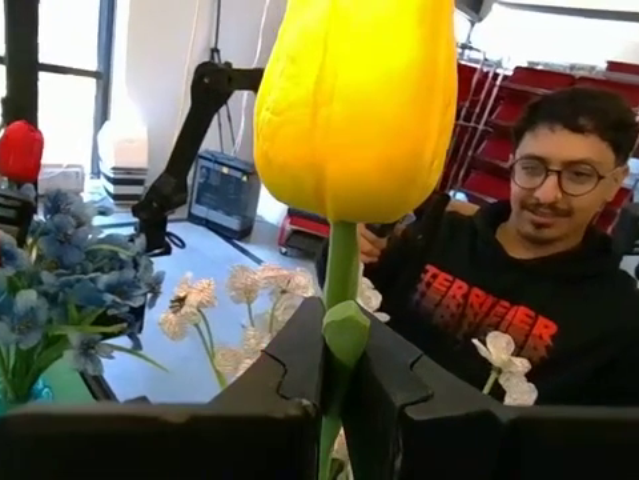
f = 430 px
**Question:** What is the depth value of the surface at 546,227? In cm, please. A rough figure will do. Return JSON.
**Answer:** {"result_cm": 74}

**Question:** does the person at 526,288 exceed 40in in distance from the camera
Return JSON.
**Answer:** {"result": false}

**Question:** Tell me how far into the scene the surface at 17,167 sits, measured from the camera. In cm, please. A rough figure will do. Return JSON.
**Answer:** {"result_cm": 31}

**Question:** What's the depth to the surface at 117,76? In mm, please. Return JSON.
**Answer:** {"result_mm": 3130}

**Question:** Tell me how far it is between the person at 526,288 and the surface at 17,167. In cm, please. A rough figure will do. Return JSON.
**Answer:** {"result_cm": 78}

